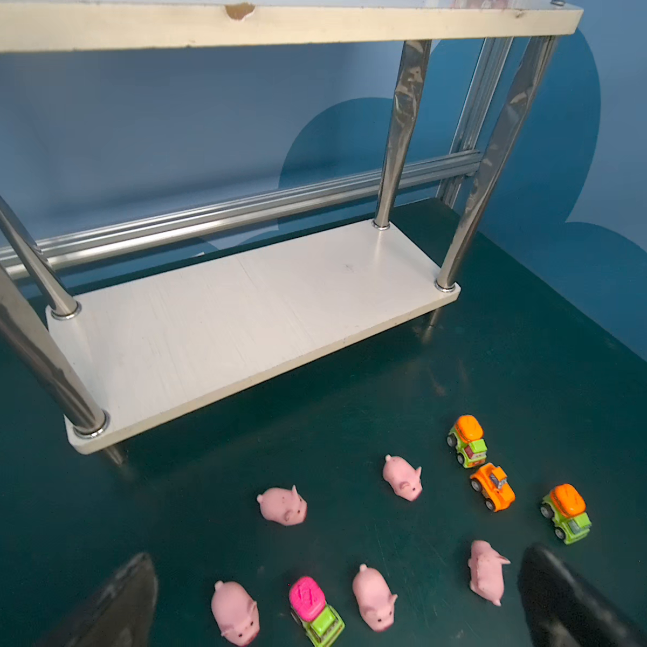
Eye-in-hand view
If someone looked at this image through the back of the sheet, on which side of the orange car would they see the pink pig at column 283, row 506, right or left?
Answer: Right.
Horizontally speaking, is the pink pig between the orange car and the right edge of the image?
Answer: No.
